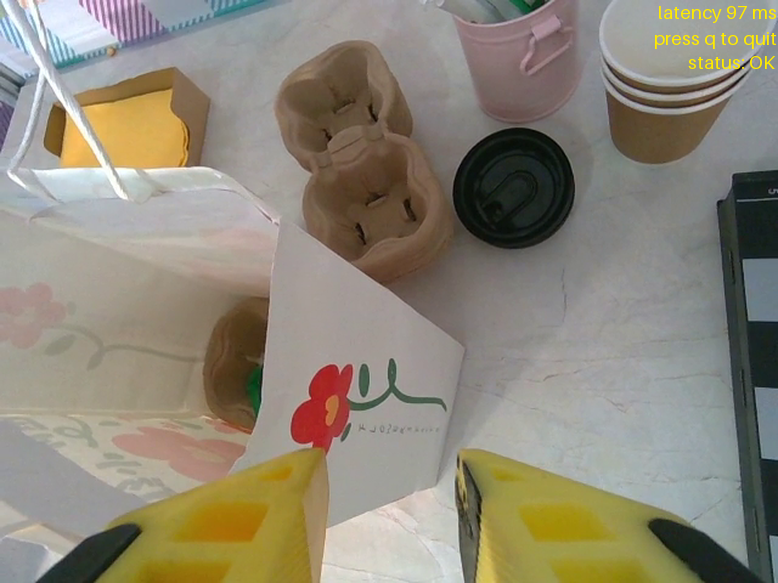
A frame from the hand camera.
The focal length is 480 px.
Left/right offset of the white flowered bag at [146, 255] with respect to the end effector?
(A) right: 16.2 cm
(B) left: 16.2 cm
B
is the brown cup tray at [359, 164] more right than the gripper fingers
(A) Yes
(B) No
B
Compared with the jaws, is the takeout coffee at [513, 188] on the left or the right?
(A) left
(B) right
B
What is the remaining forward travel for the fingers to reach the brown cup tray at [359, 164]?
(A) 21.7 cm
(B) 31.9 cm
B
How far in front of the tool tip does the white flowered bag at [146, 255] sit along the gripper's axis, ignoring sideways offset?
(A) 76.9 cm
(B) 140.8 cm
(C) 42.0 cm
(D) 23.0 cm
D
